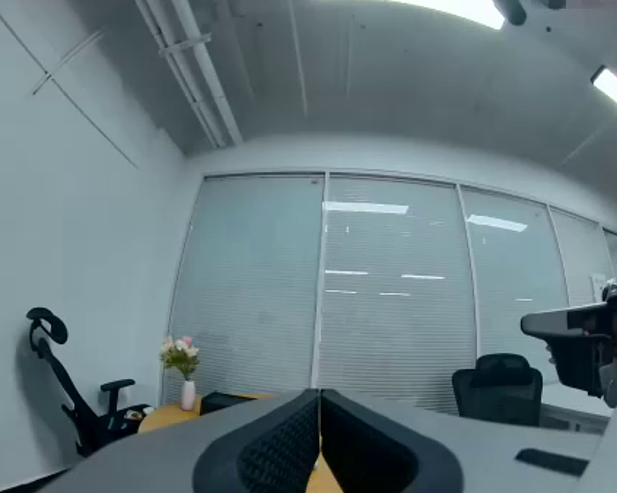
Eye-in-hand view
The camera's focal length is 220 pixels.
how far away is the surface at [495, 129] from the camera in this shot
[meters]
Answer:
1.98
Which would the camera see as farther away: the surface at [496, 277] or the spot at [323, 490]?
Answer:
surface at [496, 277]
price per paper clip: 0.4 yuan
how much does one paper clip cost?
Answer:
one paper clip costs 0.4 yuan.
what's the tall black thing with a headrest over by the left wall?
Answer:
it's an office chair.
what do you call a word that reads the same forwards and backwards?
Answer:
a palindrome
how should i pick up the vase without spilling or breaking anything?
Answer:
grip its body gently, keep upright
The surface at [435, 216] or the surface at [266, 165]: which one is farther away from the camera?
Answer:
surface at [266, 165]
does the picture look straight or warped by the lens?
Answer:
it looks warped, with straight edges bending like in a wide-angle shot.
